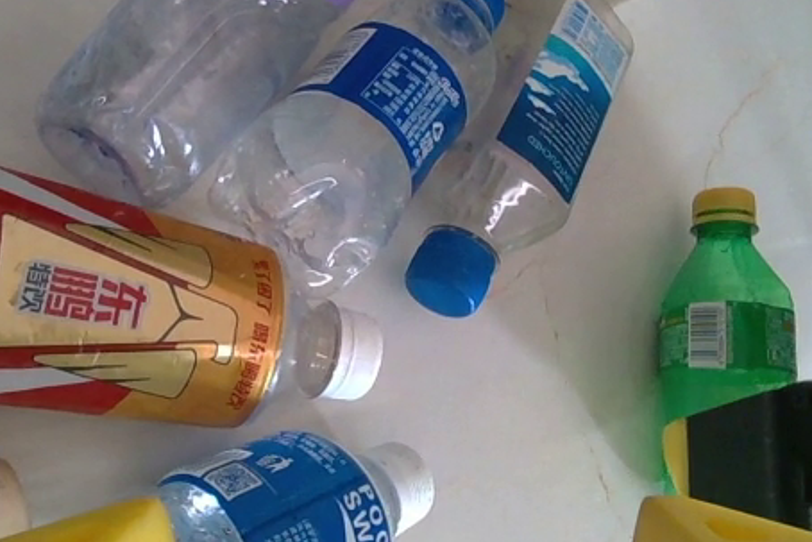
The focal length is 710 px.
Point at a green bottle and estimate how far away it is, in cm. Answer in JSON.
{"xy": [725, 310], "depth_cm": 32.9}
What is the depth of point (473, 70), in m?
0.256
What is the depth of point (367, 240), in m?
0.226
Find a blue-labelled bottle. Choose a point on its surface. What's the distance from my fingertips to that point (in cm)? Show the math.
Where the fingertips would meet: at (402, 534), depth ≈ 9.4 cm
Blue-labelled bottle: at (321, 179), depth ≈ 21.6 cm
Forward = object depth − fingertip depth = 21.6 − 9.4 = 12.2 cm
Right of the fingertips ≈ -2.3 cm
Down from the fingertips ≈ -6.3 cm
Total distance = √(forward² + right² + down²) = √(12.2² + (-2.3)² + (-6.3)²) = 13.9 cm
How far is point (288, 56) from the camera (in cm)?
23.0
